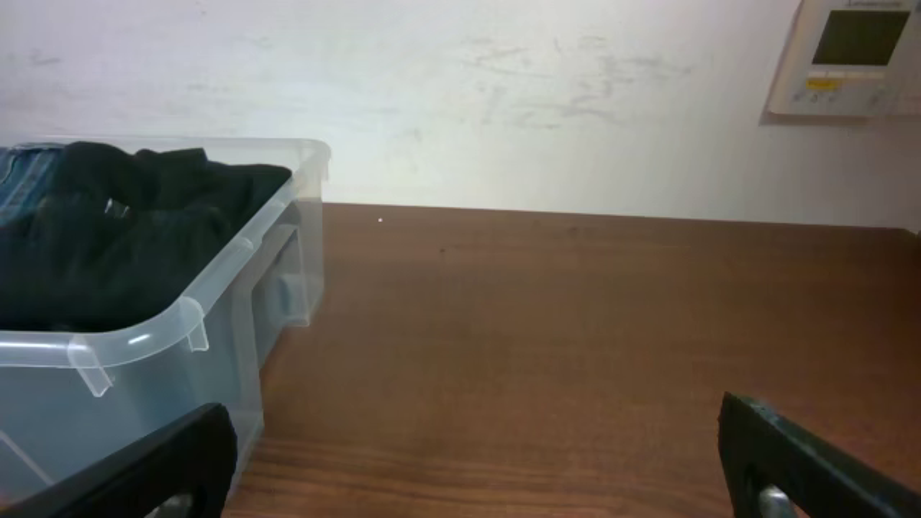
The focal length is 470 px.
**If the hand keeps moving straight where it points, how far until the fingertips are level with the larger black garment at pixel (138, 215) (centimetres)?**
17.2

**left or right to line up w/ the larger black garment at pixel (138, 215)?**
left

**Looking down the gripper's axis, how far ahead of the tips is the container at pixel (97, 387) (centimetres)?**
7.1

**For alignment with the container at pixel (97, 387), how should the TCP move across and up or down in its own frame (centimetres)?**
left by 14.1 / down by 5.0

